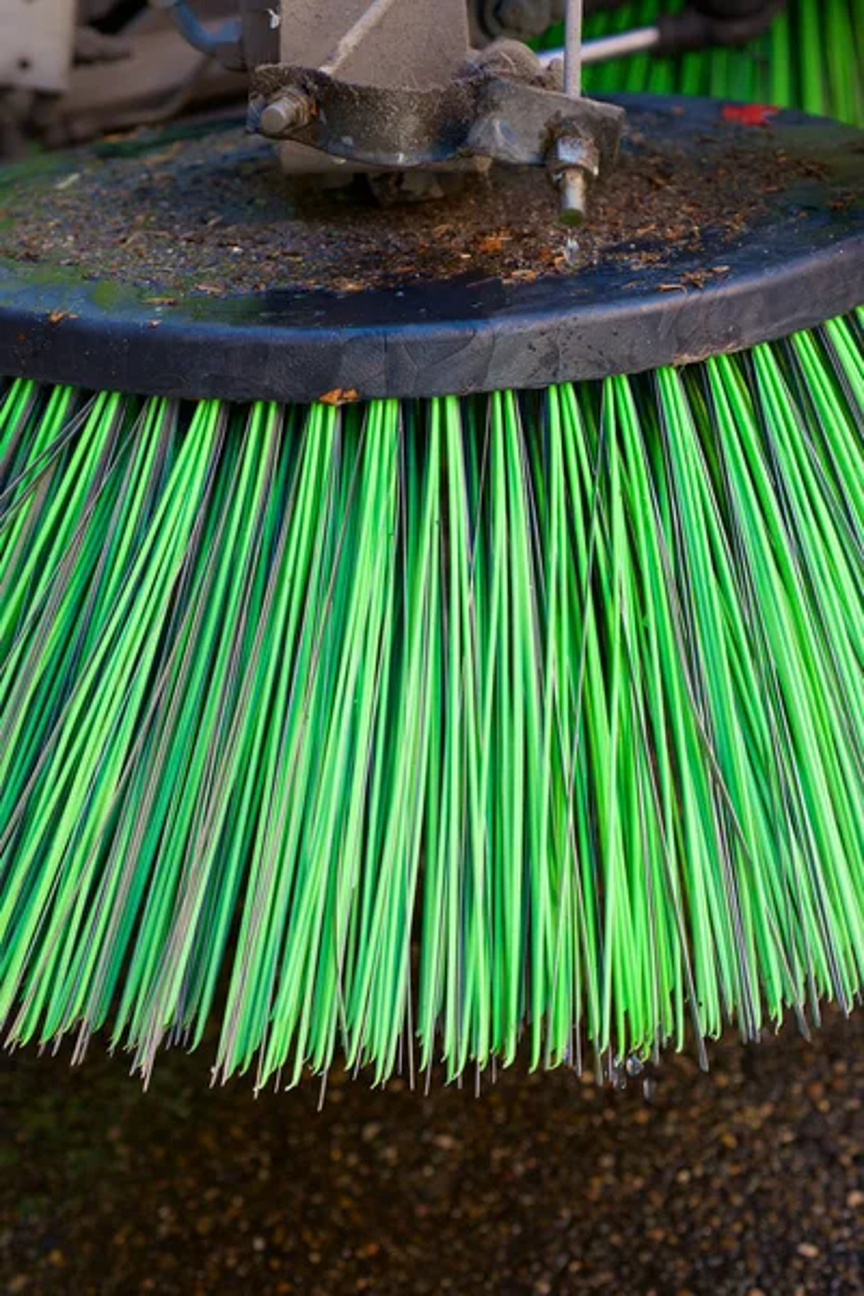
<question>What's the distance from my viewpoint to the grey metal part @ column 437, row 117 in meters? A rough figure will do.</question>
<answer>About 1.2 m</answer>
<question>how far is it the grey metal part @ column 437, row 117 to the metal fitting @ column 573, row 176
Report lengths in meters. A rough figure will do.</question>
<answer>About 0.1 m</answer>
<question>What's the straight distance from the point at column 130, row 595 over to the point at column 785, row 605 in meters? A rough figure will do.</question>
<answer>About 0.3 m</answer>
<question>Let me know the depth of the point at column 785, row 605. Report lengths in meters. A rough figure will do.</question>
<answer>About 1.2 m</answer>
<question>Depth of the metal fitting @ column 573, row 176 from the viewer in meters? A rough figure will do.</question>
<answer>About 1.2 m</answer>
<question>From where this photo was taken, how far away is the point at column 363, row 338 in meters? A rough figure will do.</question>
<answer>About 1.1 m</answer>
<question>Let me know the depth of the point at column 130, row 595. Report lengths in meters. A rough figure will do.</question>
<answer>About 1.2 m</answer>
